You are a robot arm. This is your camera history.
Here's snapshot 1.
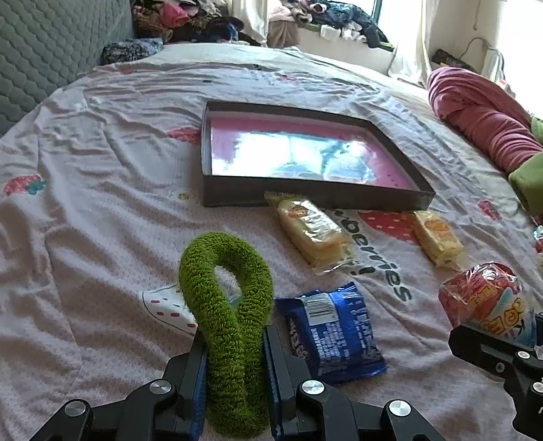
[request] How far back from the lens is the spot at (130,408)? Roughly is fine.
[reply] about 58 mm
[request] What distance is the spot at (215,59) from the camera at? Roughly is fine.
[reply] about 970 mm
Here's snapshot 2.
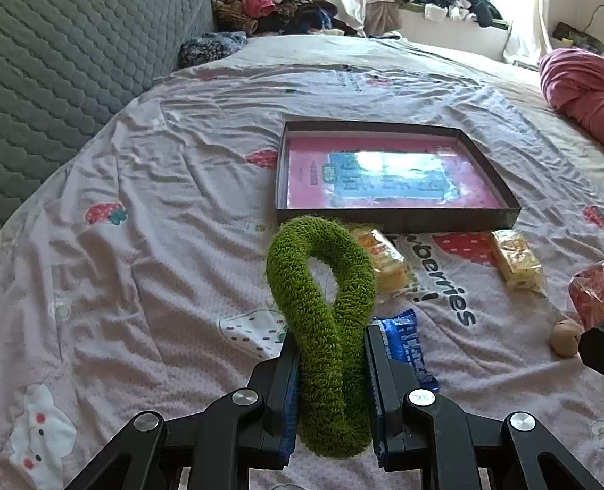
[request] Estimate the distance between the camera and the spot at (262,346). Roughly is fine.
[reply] about 246 mm
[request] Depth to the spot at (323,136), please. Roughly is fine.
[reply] about 518 mm
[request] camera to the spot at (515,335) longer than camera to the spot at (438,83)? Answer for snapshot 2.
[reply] no
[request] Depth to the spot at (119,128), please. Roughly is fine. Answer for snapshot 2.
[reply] about 562 mm
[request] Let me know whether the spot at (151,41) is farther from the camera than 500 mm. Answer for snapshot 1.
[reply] yes
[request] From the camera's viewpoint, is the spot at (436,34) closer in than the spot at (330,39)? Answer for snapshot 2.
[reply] no
